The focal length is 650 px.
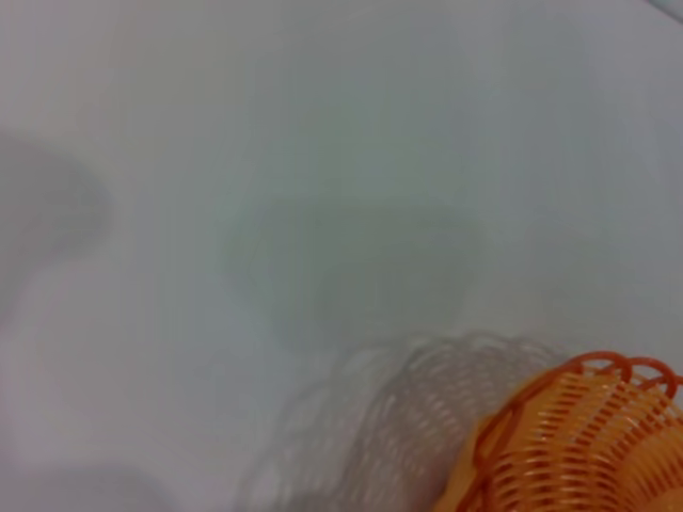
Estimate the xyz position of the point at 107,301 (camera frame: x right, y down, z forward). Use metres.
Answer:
(-0.060, 0.011, 0.173)

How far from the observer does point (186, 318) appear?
0.185 meters

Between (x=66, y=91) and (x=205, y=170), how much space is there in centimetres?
4.3

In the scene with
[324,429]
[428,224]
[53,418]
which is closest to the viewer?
[53,418]

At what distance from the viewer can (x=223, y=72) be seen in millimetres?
212

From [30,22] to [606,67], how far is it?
32.1cm

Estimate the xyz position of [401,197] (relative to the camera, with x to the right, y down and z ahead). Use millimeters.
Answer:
(26, -24, 251)

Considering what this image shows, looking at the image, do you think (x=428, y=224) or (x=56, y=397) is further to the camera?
(x=428, y=224)

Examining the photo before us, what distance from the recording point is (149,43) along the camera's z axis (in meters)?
0.198

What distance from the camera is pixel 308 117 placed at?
231 millimetres

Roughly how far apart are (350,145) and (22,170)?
11.4 cm

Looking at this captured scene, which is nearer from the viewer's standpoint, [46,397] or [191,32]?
[46,397]

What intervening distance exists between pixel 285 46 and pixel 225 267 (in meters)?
0.087

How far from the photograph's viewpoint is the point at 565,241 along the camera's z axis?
0.314 m

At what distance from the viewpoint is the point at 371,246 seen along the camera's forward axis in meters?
0.235

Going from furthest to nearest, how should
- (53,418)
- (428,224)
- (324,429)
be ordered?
(428,224)
(324,429)
(53,418)

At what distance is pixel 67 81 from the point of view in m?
0.180

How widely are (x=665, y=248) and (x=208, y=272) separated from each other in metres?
0.292

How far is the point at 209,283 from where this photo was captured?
192mm

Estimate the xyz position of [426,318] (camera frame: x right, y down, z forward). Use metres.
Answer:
(0.034, 0.022, 0.244)

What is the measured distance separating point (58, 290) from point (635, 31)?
0.396 meters

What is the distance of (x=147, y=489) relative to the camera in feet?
0.551
